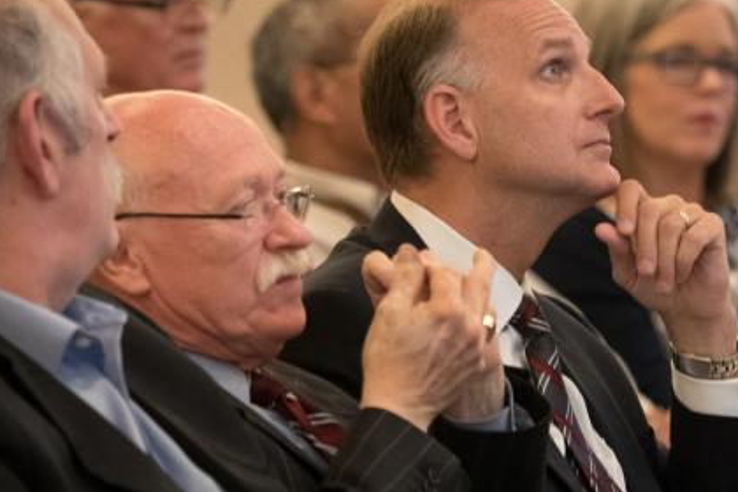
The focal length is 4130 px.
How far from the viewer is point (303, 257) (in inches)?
197

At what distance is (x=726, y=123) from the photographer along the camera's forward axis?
9212 mm

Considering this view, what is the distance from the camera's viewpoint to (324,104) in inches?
354

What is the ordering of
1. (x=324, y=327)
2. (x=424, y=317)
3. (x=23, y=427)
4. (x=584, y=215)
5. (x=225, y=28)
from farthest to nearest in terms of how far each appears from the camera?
(x=225, y=28)
(x=584, y=215)
(x=324, y=327)
(x=424, y=317)
(x=23, y=427)

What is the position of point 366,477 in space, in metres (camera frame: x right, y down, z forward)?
(0.00, 0.24, 4.34)

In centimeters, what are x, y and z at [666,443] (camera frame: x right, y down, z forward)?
(47, 31, 648)

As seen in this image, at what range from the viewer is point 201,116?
4.93m

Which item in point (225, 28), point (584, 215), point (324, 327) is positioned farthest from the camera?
point (225, 28)

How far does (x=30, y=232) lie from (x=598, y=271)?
4.28 meters

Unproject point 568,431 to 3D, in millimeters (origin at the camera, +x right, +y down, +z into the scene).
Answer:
(259, 241, 5362)

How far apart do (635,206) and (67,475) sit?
2044 millimetres

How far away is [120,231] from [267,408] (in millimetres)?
287

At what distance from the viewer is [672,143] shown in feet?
29.4

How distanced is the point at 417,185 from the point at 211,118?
780mm

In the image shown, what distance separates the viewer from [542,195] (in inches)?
221

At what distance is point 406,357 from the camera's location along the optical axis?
14.6 ft

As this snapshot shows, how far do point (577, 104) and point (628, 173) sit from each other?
10.7 feet

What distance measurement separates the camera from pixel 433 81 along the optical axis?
5.63 m

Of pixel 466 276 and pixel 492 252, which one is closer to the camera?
pixel 466 276

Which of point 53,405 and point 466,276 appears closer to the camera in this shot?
point 53,405

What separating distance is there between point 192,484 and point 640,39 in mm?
5158

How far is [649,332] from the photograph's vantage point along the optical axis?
8188 millimetres
